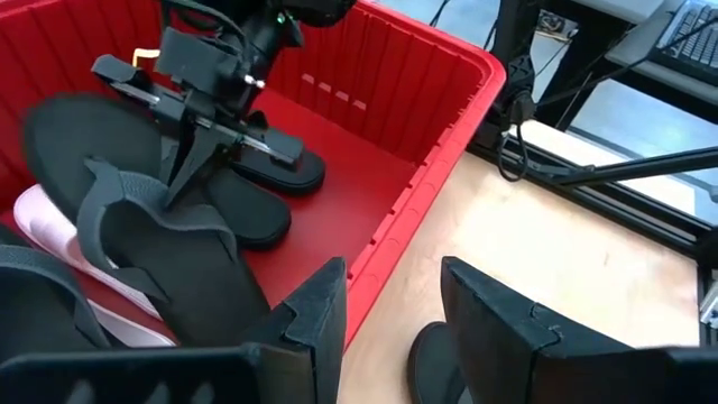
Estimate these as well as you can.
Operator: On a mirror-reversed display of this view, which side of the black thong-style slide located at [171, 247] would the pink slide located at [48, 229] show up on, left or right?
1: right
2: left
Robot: 1
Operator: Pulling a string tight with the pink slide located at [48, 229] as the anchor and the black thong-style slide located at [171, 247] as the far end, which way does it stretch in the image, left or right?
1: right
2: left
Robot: 1
